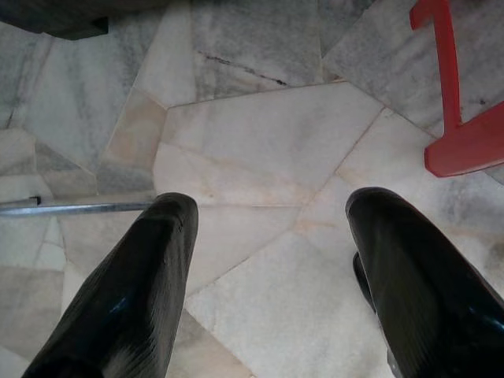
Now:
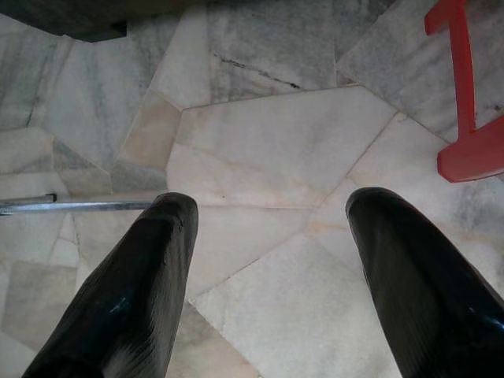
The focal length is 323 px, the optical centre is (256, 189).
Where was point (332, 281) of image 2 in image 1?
[322, 278]
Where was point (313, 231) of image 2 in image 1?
[303, 229]
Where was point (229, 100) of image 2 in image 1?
[215, 98]
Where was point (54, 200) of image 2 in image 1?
[38, 203]
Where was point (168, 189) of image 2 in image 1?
[155, 189]
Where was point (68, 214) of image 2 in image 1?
[53, 217]
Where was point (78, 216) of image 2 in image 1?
[63, 219]
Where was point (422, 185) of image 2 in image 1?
[410, 180]
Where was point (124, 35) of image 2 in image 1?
[106, 32]
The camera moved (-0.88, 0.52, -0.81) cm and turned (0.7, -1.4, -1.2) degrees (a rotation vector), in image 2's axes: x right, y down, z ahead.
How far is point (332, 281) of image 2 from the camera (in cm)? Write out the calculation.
Same point in image 1: (322, 278)
Lens distortion: small
Corrected for the turn = (322, 278) rotated by (-0.7, 1.4, 1.2) degrees = (329, 284)
Parallax in x = 329 − 332 = -3 px, too small to triangulate
Depth by eye ≈ 68.8 cm
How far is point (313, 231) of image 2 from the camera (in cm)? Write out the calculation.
Same point in image 1: (303, 229)
Lens distortion: small
Corrected for the turn = (303, 229) rotated by (-0.7, 1.4, 1.2) degrees = (310, 234)
Parallax in x = 310 − 313 = -3 px, too small to triangulate
Depth by eye ≈ 69.8 cm
